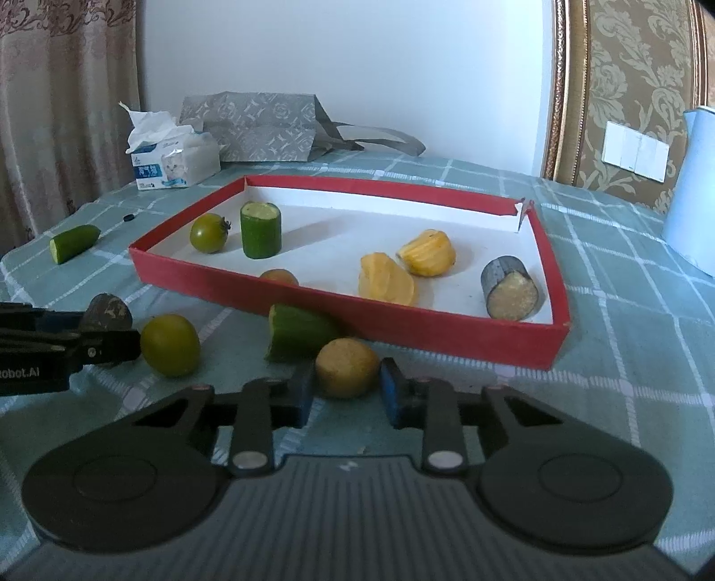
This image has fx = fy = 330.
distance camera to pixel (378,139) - 58 centimeters
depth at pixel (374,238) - 30 centimeters
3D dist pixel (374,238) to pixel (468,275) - 9 centimeters
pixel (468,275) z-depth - 24 centimeters
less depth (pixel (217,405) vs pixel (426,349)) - pixel (217,405)
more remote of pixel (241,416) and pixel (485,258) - pixel (485,258)
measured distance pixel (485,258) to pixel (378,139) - 41 centimeters
